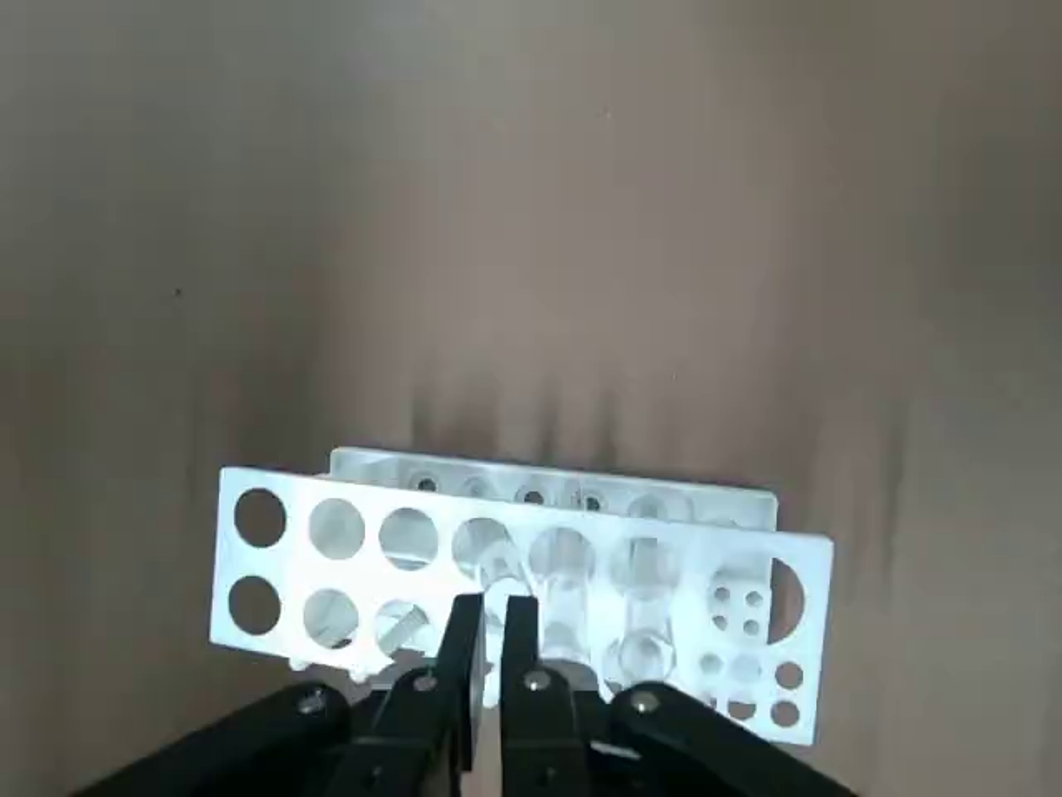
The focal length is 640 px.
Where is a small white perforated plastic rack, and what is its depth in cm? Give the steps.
Pixel: (651, 598)
Edges: (217, 537), (823, 627)
Size in pixels = √((823 - 217)² + (627 - 537)²) = 613 px
True size ≈ 21.7 cm
Distance from the camera = focal length · true size / size in pixels = 640 · 21.7 / 613 = 22.7 cm
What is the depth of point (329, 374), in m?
0.34
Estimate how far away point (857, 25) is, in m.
0.29
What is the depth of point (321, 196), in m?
0.34
